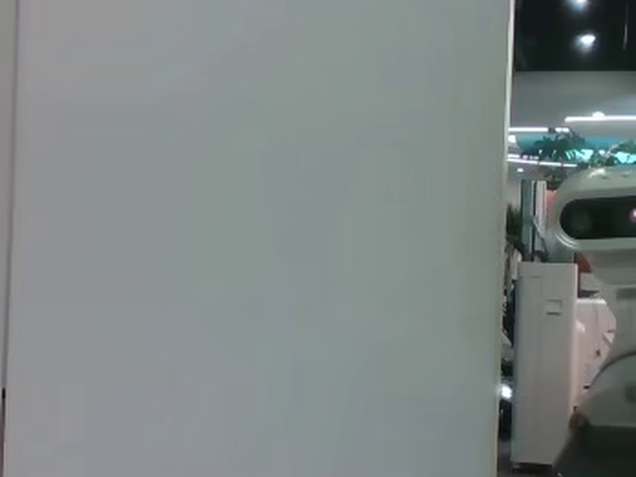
<question>How long would a straight line from the surface at (289,434) to the surface at (280,353) be? Use cm. Leave out the unit.</question>
<answer>5.9</answer>
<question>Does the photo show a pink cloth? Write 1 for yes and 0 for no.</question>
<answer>0</answer>
<question>The white panel located at (251,240) — depth? Use cm. Leave out the unit. Don't guess: give 'N/A' if it isn't shown.</question>
<answer>81.7</answer>
